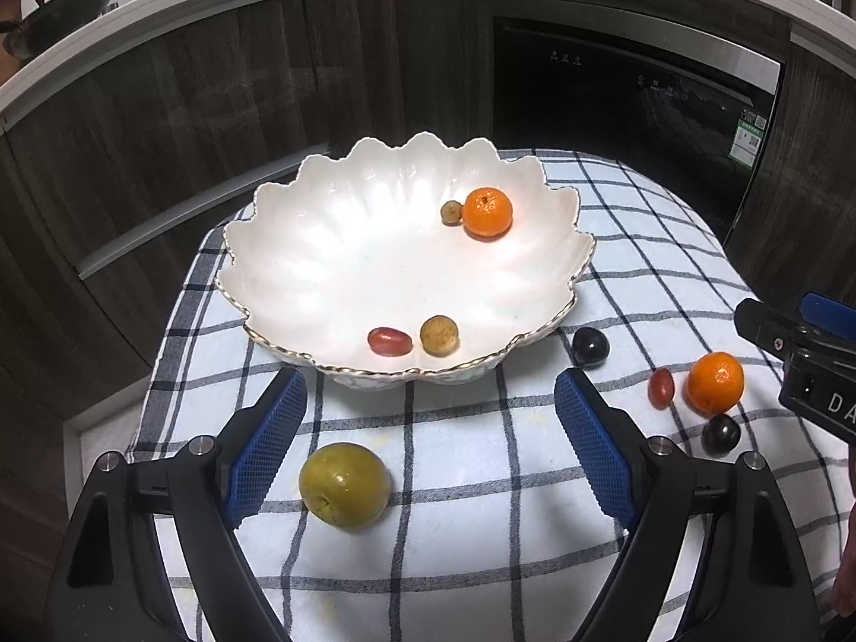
Input: To make the green-yellow fruit seen at [344, 482] as far from the camera as the tangerine seen at [488, 211], which way would the green-yellow fruit seen at [344, 482] need to move, away from the camera or toward the camera?
Output: away from the camera
Input: Shove the green-yellow fruit seen at [344, 482] away from the tangerine seen at [488, 211]: does it go left or right in this picture?
Output: left
Input: Comparing closeness to the camera, which of these claims is a mistake: the green-yellow fruit seen at [344, 482] is nearer or the tangerine seen at [488, 211] is nearer?
Output: the tangerine is nearer
Input: Nudge the tangerine seen at [488, 211] a little rightward in the picture: are the green-yellow fruit seen at [344, 482] and the tangerine seen at [488, 211] then further apart or closer together?
Output: further apart
